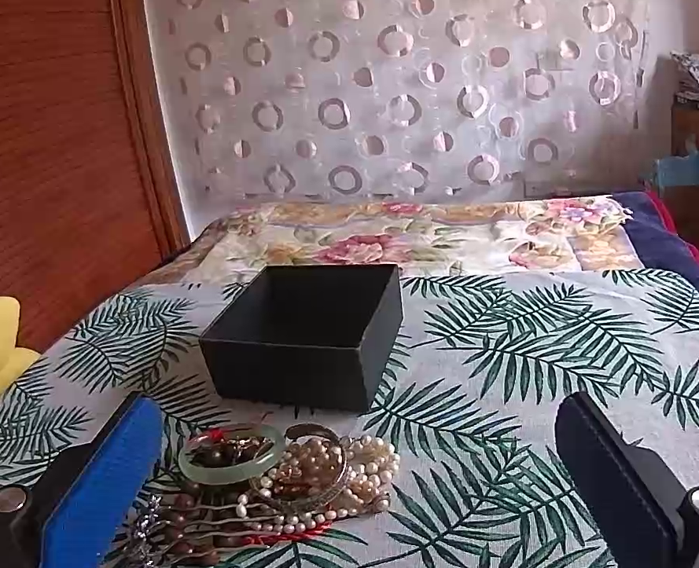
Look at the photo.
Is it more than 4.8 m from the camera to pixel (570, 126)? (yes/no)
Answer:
No
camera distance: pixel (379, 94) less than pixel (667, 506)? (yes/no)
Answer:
No
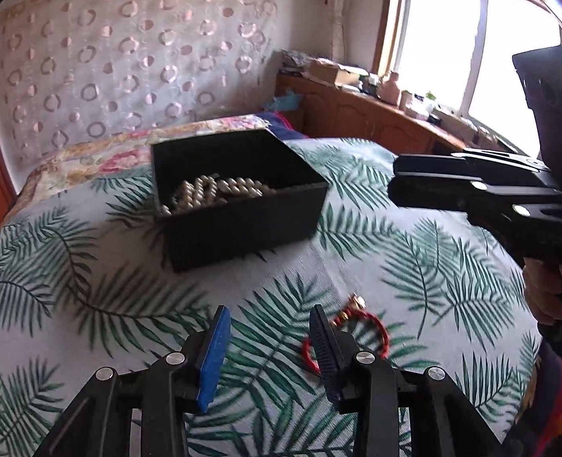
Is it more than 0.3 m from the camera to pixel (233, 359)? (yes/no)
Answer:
No
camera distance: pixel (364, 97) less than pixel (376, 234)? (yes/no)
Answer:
No
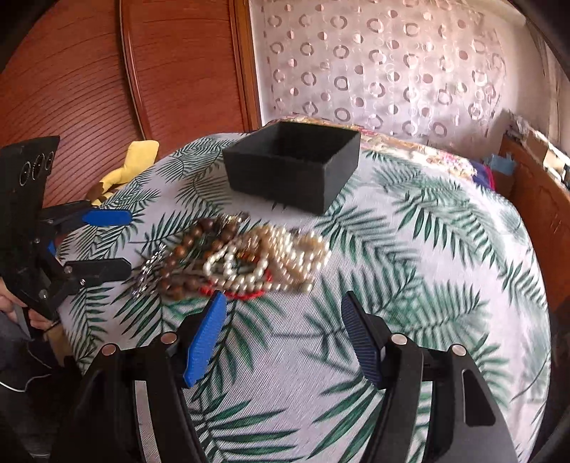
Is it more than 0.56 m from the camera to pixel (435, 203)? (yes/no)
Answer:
No
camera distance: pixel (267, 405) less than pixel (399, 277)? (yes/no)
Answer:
Yes
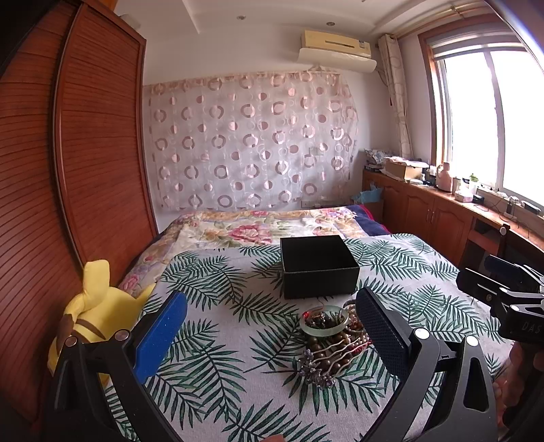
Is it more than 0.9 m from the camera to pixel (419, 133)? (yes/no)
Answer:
Yes
